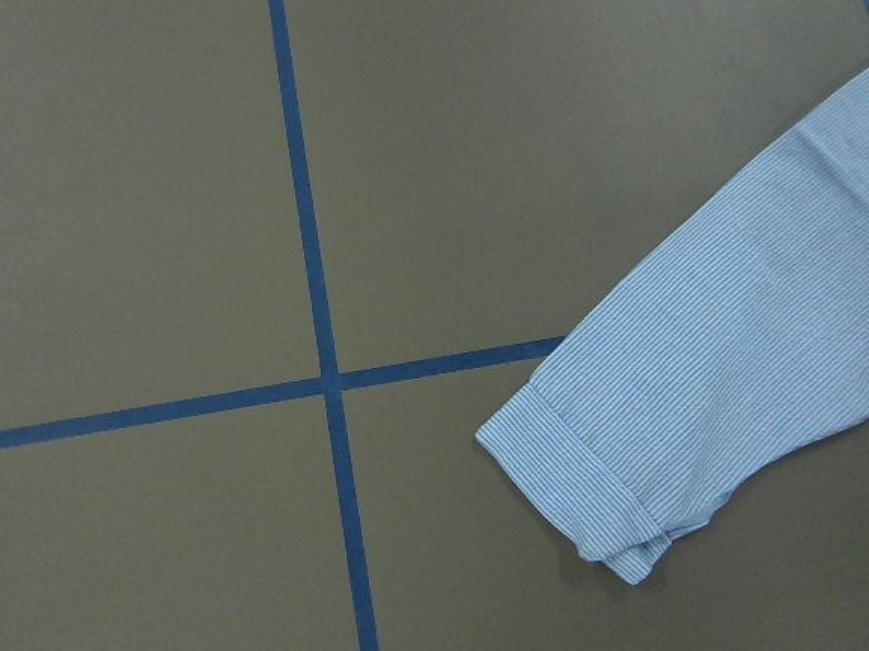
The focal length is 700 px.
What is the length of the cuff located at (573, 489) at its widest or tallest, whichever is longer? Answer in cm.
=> It's 11.6 cm long.
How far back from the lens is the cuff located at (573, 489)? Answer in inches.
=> Around 15.2 in.
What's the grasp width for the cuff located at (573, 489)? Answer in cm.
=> Roughly 4.3 cm.
